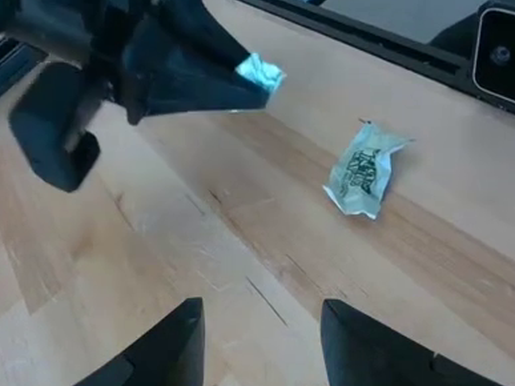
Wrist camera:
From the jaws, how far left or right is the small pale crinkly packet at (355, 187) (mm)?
Approximately 56 mm to the right.
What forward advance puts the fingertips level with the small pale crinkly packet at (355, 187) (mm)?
Looks like 117 mm.
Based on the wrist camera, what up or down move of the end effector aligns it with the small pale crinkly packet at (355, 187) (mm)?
Shift 7 mm up to line up.
